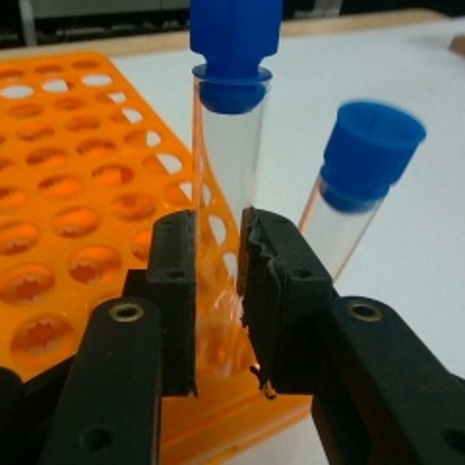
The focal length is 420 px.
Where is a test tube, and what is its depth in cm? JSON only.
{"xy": [378, 134], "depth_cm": 7.8}
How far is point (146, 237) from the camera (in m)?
0.15
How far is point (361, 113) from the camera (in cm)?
8.2
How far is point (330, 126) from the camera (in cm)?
32.3
